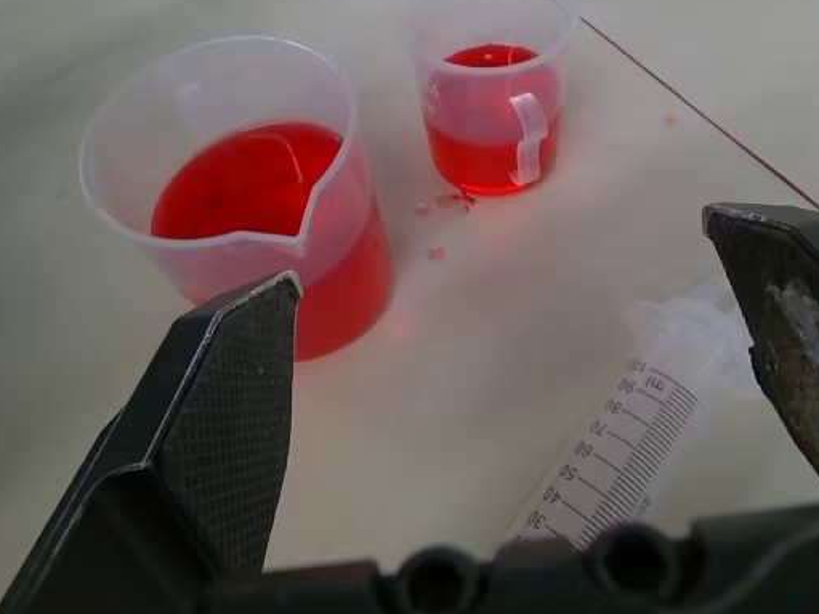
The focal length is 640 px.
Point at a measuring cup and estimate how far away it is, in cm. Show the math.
Pixel: (476, 80)
Endpoints: (417, 73), (564, 73)
Size in pixels = 564 - 417 = 147 px
True size ≈ 6.3 cm
Depth = focal length · true size / size in pixels = 640 · 6.3 / 147 = 27.4 cm
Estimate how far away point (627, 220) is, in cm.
29.8
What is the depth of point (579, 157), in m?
0.320
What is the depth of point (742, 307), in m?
0.092
